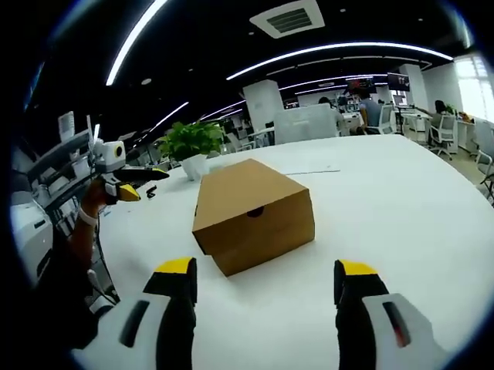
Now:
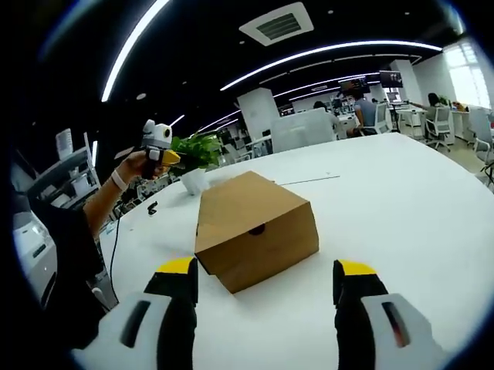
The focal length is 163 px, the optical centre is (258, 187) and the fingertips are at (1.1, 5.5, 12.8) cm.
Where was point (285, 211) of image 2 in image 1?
[283, 196]
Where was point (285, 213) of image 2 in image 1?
[283, 198]
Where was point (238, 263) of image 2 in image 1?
[234, 245]
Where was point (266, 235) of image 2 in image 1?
[264, 219]
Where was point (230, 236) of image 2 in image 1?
[228, 216]
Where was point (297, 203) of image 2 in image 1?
[296, 189]
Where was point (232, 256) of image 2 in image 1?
[229, 237]
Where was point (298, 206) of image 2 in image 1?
[297, 192]
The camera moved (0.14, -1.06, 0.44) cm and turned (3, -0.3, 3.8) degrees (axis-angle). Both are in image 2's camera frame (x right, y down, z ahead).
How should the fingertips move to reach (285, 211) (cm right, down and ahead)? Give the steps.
In image 1: (283, 196)
Lens distortion: small
Without the rotation = (283, 196) rotated by (-3, 0.3, -3.8) degrees = (285, 203)
Disparity in y = 203 - 211 = -8 px, too small to triangulate
Estimated depth: about 20.2 cm
Right of the camera = (x - centre x) * depth / focal length = (285 - 258) * 20.2 / 163 = 3.3 cm
Down from the camera = (y - centre y) * depth / focal length = (211 - 187) * 20.2 / 163 = 3.0 cm
Offset = (right, down, depth) - fingertips = (3.3, 3.0, 20.2) - (1.1, 5.5, 12.8) = (2.2, -2.5, 7.4) cm
Between the fingers? no
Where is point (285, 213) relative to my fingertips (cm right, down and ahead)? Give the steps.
In image 1: (283, 198)
Lens distortion: small
Without the rotation = (283, 198) rotated by (-3, 0.3, -3.8) degrees = (285, 205)
Disparity in y = 205 - 213 = -8 px, too small to triangulate
Estimated depth: about 19.9 cm
Right of the camera = (x - centre x) * depth / focal length = (285 - 258) * 19.9 / 163 = 3.3 cm
Down from the camera = (y - centre y) * depth / focal length = (213 - 187) * 19.9 / 163 = 3.2 cm
Offset = (right, down, depth) - fingertips = (3.3, 3.2, 19.9) - (1.1, 5.5, 12.8) = (2.2, -2.3, 7.1) cm
Between the fingers? no
